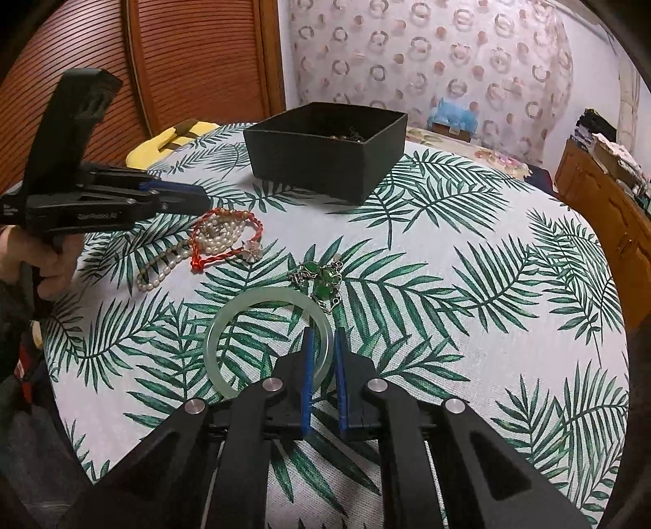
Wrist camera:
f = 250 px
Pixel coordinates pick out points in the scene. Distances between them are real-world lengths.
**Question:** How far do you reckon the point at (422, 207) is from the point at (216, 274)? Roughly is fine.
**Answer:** 17 cm

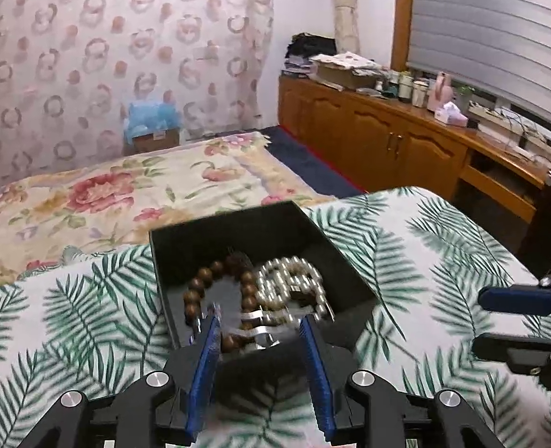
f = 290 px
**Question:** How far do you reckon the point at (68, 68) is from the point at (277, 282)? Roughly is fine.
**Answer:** 195 cm

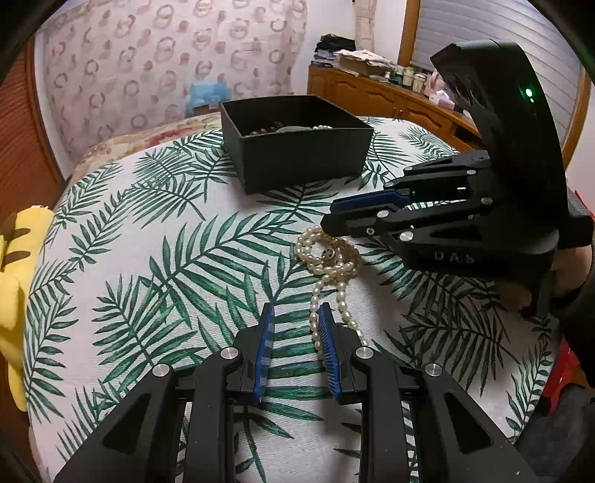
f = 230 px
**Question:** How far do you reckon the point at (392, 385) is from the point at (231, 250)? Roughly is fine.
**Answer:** 13 cm

